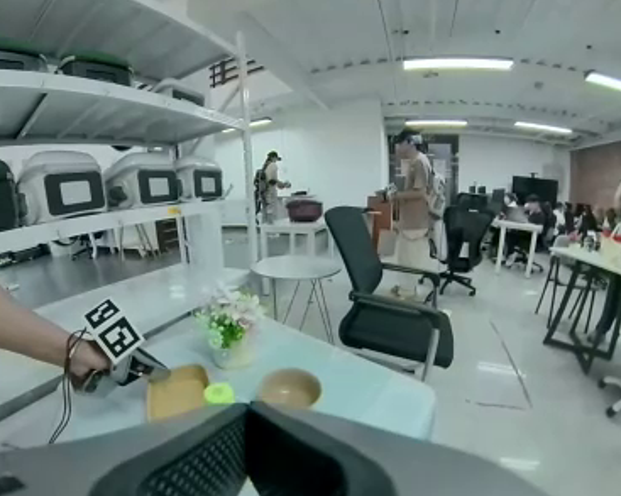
From where the picture was taken, the spot at pixel (329, 112) is about 458 cm away.
From where the picture was taken, the spot at pixel (78, 412) is about 31 cm away.
From where the picture was taken, the spot at pixel (445, 315) is about 131 cm away.
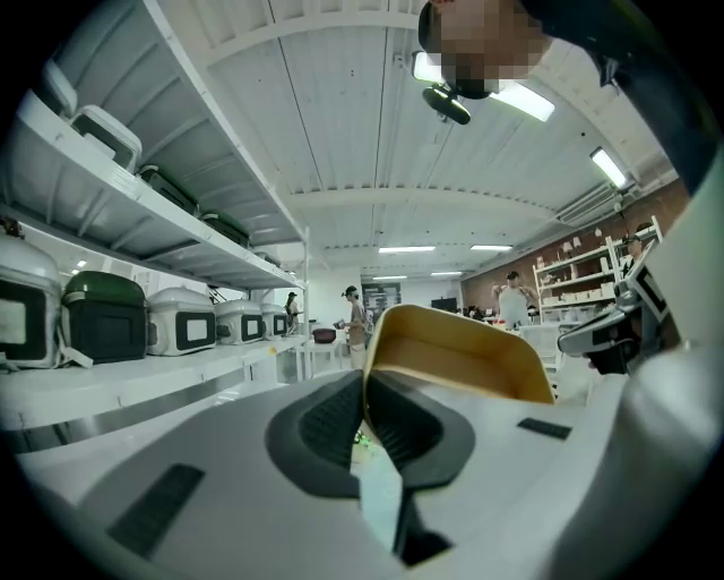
From where the picture was taken, the spot at pixel (382, 236) is about 367 cm away.
From where the picture was taken, the spot at pixel (458, 253) is about 464 cm away.
From where the picture was taken, the spot at pixel (306, 153) is about 152 cm away.
